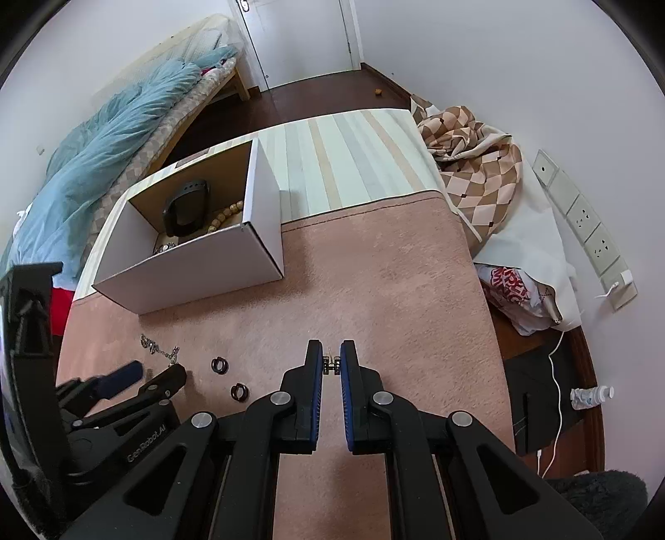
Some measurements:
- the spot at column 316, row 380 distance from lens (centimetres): 8.8
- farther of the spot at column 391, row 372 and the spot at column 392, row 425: spot at column 391, row 372
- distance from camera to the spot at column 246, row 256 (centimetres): 17.5
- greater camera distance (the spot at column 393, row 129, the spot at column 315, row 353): spot at column 393, row 129
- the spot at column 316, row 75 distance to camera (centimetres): 173.7
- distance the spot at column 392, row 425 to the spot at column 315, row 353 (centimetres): 4.9
